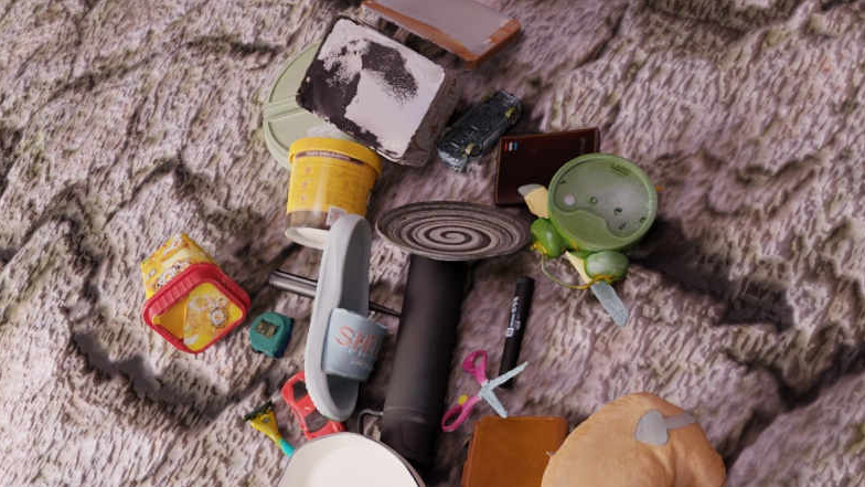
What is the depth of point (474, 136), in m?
1.234
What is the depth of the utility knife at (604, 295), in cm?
113.2
